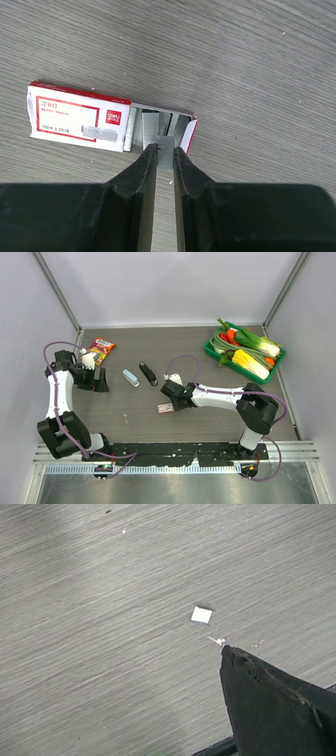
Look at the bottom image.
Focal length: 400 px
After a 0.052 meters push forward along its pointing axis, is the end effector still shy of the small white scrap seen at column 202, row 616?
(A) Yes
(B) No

A

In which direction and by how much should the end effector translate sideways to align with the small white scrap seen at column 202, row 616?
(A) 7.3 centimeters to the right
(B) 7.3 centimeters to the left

A

